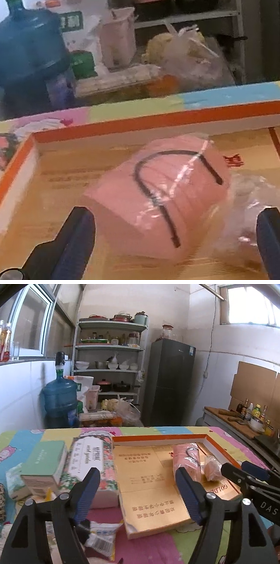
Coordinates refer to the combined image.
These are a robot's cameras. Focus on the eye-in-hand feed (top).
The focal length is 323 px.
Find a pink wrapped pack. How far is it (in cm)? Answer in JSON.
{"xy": [164, 195], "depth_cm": 19.6}
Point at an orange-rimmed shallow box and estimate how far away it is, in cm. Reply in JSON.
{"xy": [175, 117], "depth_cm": 31.8}
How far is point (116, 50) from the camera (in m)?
1.373
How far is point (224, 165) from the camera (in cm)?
23.9
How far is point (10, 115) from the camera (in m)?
1.005
